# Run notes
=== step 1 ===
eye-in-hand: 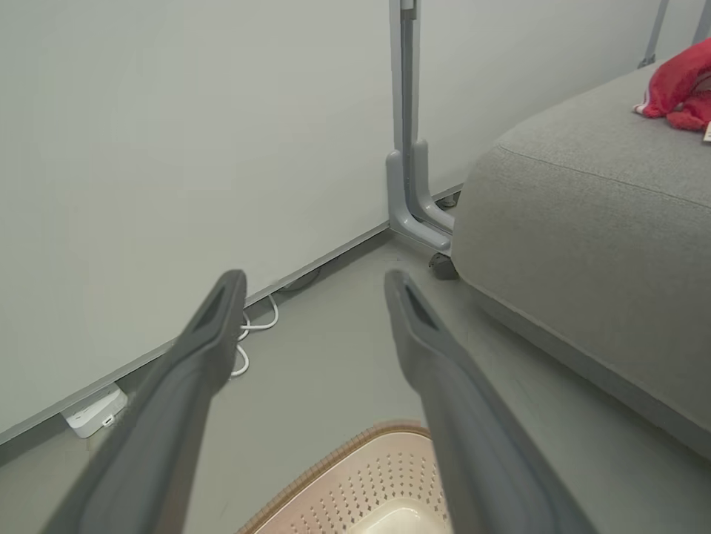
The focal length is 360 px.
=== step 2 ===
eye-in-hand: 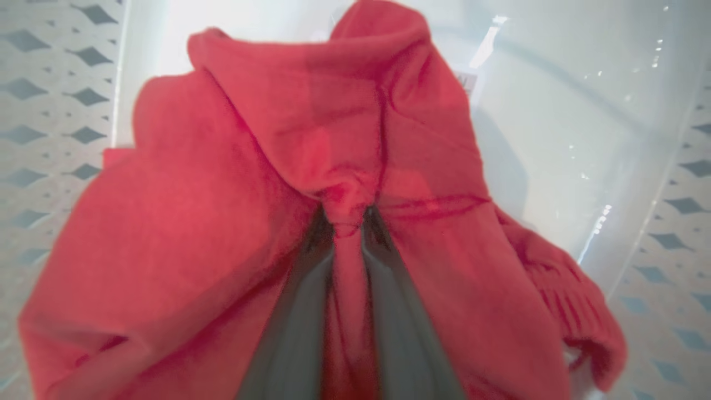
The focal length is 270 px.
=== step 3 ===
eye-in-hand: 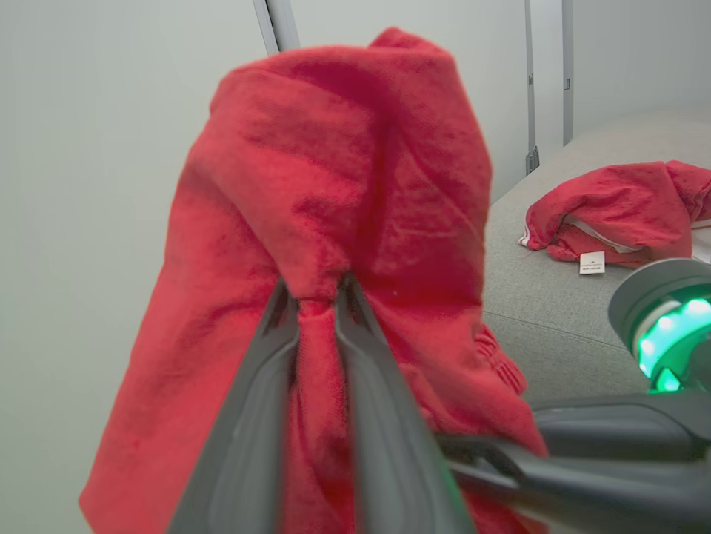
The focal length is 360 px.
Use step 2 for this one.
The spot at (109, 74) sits 10 centimetres from the camera.
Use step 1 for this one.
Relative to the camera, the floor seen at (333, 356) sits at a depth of 68 centimetres.
